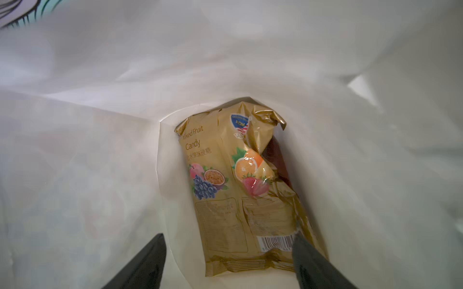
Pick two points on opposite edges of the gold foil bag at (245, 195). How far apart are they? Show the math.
True size ~ 22.9 cm
Edges: (221, 108), (266, 268)
Size in pixels = sqrt((266 - 221)**2 + (268 - 108)**2) = 166 px
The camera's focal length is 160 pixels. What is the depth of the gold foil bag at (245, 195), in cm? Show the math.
Depth = focal length * true size / size in pixels = 160 * 22.9 / 166 = 22.1 cm
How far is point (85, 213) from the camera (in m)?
0.178
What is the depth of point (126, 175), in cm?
22.4
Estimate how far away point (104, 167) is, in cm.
19.3
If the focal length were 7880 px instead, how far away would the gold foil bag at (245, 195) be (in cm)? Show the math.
Depth = focal length * true size / size in pixels = 7880 * 22.9 / 166 = 1087.1 cm
